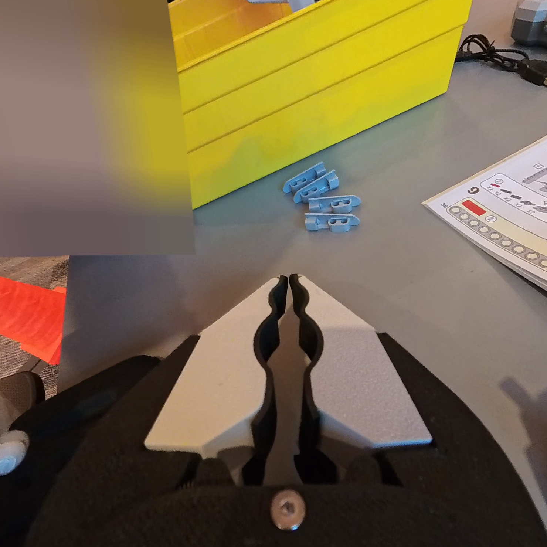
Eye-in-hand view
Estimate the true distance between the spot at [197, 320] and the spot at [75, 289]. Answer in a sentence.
The distance of the spot at [197, 320] from the spot at [75, 289] is about 13.6 cm.
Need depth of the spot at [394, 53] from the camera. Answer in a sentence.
The camera is separated from the spot at [394, 53] by 24.4 cm.
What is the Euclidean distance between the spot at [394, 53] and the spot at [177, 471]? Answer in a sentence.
The distance of the spot at [394, 53] from the spot at [177, 471] is about 30.1 cm.
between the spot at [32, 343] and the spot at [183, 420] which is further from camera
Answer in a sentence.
In this photo, of the spot at [32, 343] and the spot at [183, 420], the more distant one is the spot at [32, 343].
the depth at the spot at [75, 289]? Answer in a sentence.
The z-distance from the camera to the spot at [75, 289] is 27.1 cm.
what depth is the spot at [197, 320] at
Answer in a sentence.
Looking through the camera, the spot at [197, 320] is about 20.9 cm away.
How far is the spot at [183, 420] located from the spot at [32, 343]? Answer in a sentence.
Going straight from the spot at [183, 420] to the spot at [32, 343] covers 141.2 cm.
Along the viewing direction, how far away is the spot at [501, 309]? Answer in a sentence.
Measured from the camera, the spot at [501, 309] is 15.0 cm away.
